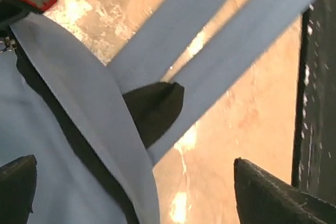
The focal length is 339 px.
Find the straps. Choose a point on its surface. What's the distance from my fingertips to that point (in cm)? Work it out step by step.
Where the fingertips would meet: pixel (133, 166), depth ≈ 14.8 cm
Straps: pixel (233, 48), depth ≈ 31.7 cm
Forward = object depth - fingertip depth = 31.7 - 14.8 = 16.9 cm
Right of the fingertips ≈ 8.5 cm
Down from the fingertips ≈ -8.3 cm
Distance = √(forward² + right² + down²) = √(16.9² + 8.5² + (-8.3)²) = 20.7 cm
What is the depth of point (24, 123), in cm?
21.6
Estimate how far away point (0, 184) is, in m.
0.113
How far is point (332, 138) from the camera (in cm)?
32.3
